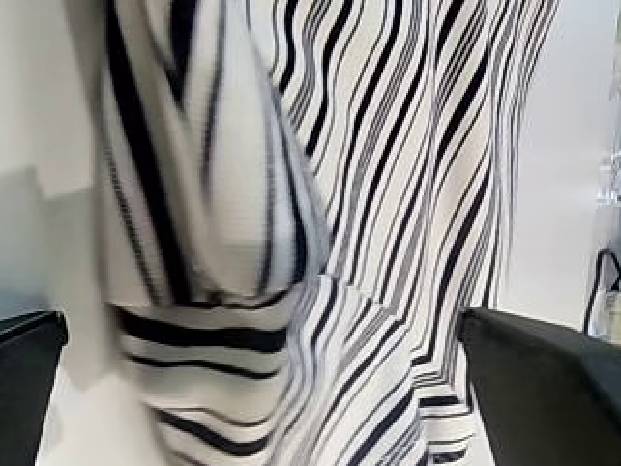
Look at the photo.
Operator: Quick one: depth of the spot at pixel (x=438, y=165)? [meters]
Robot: Looks like 0.223 meters.
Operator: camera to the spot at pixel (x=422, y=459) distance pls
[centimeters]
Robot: Roughly 22.3 centimeters from the viewpoint.
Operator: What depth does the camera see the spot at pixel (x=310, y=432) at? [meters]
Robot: Close to 0.156 meters.
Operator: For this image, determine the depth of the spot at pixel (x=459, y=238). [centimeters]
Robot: Roughly 24.1 centimeters.
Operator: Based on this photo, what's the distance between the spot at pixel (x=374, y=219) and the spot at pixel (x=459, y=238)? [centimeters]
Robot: It comes to 6.8 centimeters.
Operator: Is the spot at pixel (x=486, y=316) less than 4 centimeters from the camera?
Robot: nope
